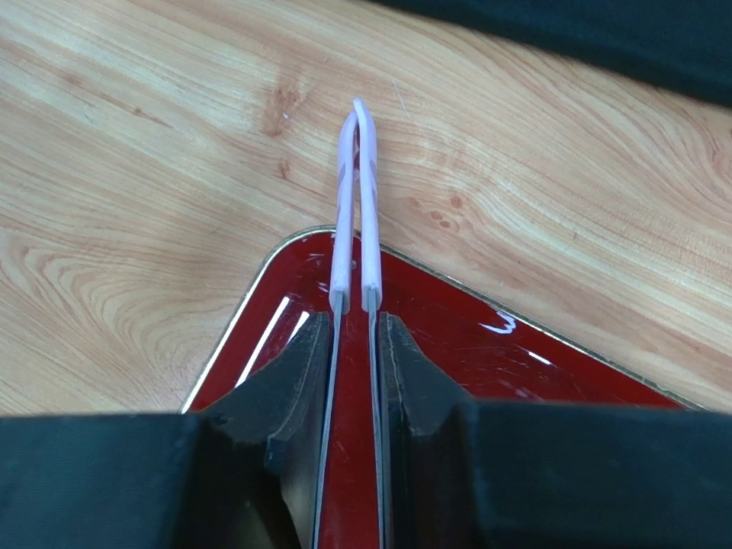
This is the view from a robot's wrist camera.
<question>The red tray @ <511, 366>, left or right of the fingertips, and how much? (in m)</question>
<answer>right: 0.066 meters</answer>
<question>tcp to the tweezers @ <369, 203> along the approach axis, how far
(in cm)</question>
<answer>5.8 centimeters</answer>
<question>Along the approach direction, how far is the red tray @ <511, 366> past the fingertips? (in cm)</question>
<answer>1.6 centimeters</answer>
